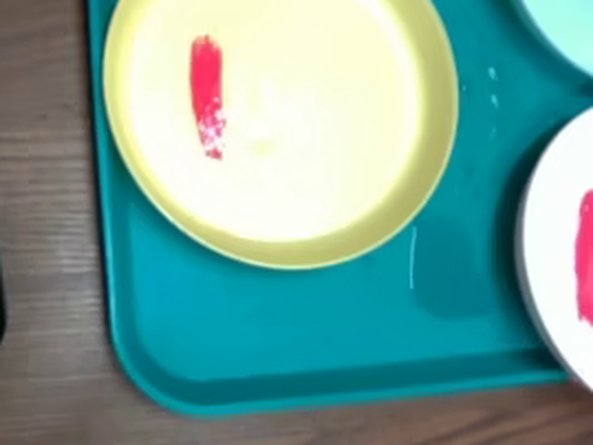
- distance from camera to the yellow-green plate located at x=281, y=82: 39 centimetres
- distance from camera to point x=556, y=331: 41 centimetres
- distance from camera to point x=25, y=247: 33 centimetres
- distance from camera to point x=256, y=349: 37 centimetres
- distance from camera to point x=565, y=382: 43 centimetres
- distance from camera to point x=274, y=172: 38 centimetres
- larger camera distance point x=294, y=265 or point x=508, y=360: Point x=508, y=360
